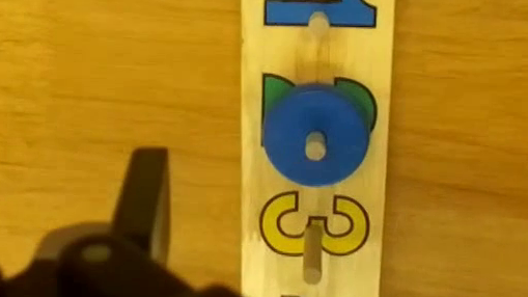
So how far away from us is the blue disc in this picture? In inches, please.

11

